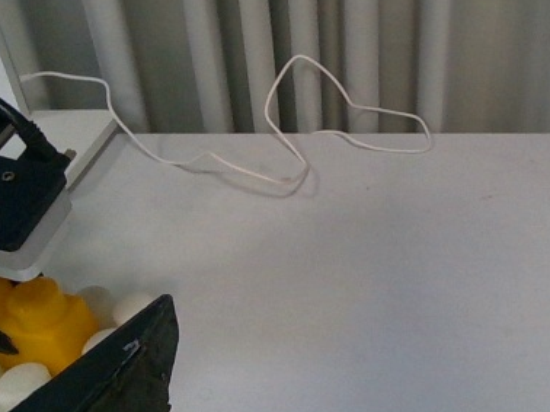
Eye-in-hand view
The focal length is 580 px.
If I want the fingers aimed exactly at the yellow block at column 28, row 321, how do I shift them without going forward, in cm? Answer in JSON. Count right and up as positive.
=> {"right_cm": -17.2, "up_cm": -13.4}
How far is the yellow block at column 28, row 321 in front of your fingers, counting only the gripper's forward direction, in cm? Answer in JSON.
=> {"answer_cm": 13.7}
